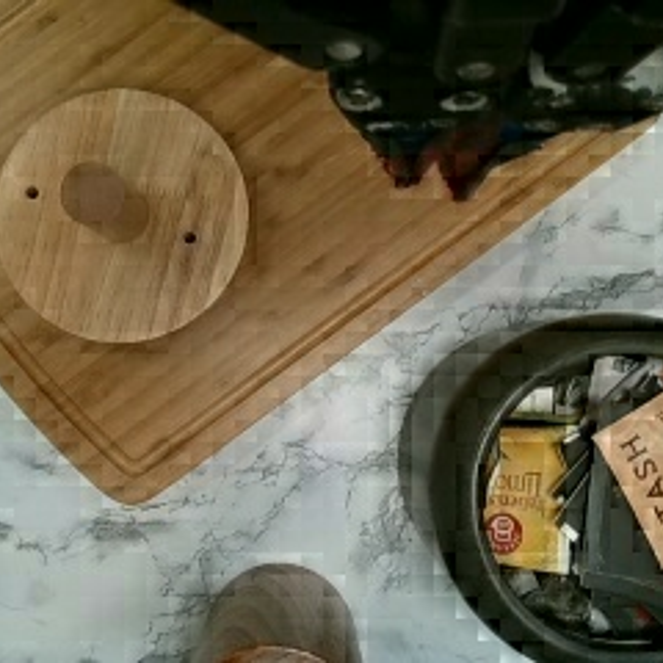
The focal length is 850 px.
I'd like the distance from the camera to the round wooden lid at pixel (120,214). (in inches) 16.4 inches
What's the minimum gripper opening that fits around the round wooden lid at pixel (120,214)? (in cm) 14.1 centimeters
